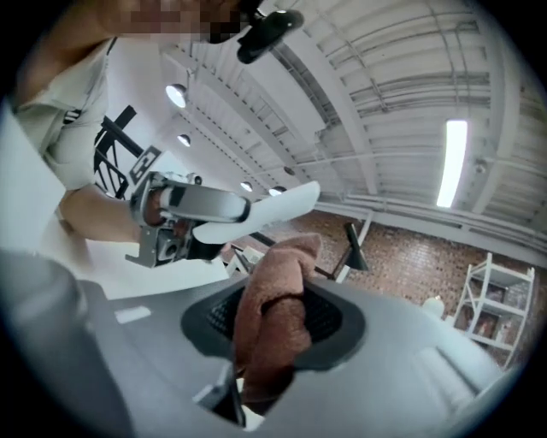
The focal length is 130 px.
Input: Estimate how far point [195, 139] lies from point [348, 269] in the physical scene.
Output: approximately 6.73 metres
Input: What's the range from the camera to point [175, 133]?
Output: approximately 4.01 metres
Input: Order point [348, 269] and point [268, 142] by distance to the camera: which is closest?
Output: point [348, 269]
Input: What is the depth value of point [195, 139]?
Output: approximately 4.50 metres
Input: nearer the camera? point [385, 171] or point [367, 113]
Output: point [367, 113]
